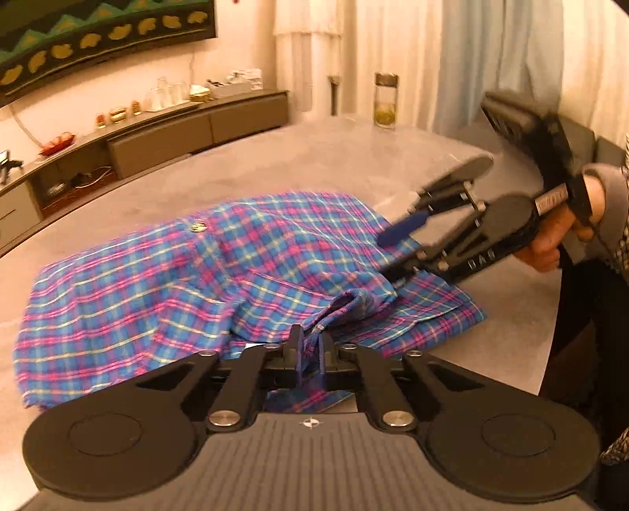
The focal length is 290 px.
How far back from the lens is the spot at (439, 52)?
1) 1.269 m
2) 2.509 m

1) 1.269 m

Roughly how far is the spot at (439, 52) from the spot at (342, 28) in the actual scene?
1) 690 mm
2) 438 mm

1) 690 mm

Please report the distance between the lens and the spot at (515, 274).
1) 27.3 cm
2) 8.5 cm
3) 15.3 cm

1) 27.3 cm

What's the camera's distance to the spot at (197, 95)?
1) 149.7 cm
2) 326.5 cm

1) 149.7 cm

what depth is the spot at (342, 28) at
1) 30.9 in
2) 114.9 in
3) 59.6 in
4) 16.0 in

3) 59.6 in

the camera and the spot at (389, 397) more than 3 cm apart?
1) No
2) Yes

2) Yes

